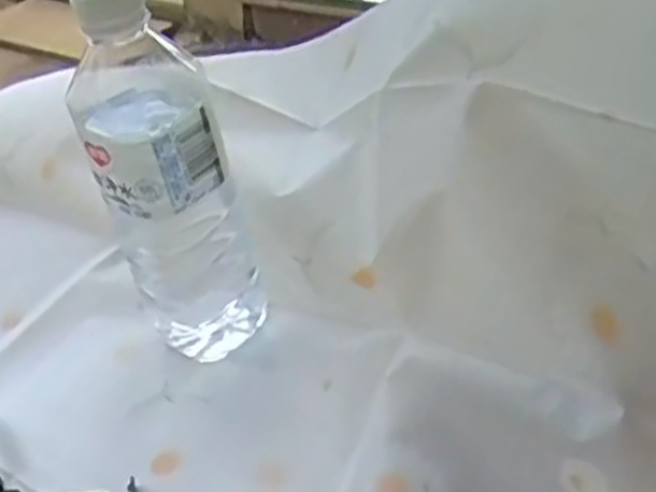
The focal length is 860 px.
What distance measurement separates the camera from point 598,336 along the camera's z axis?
1.119 feet

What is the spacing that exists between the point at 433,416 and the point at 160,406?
0.162 metres

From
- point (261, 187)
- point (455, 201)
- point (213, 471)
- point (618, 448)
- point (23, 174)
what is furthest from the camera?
point (23, 174)

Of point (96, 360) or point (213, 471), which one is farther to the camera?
point (96, 360)

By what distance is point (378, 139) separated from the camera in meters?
0.402

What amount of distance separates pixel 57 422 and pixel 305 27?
1.867 m

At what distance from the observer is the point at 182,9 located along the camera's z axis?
242.3cm

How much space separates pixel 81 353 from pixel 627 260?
30.9 centimetres

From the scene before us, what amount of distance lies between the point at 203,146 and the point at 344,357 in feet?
0.421

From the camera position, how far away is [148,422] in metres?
0.455

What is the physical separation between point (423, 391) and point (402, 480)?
1.64 inches

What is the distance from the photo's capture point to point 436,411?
0.380 meters

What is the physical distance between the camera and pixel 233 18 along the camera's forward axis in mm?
2308

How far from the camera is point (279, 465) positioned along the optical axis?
0.414 m

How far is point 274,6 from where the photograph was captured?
2206 mm

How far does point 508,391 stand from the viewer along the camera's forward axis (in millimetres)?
366

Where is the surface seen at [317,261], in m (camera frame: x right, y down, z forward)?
(-0.005, 0.008, 0.452)

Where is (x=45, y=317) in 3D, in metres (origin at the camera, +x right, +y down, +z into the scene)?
(-0.174, 0.044, 0.528)

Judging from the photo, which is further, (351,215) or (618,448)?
(351,215)

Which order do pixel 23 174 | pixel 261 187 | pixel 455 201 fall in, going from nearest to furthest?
1. pixel 455 201
2. pixel 261 187
3. pixel 23 174

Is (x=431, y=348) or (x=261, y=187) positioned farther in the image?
(x=261, y=187)

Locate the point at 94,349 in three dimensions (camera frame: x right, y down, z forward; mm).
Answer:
(-136, 60, 501)

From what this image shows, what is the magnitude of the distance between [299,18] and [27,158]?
168.2 cm
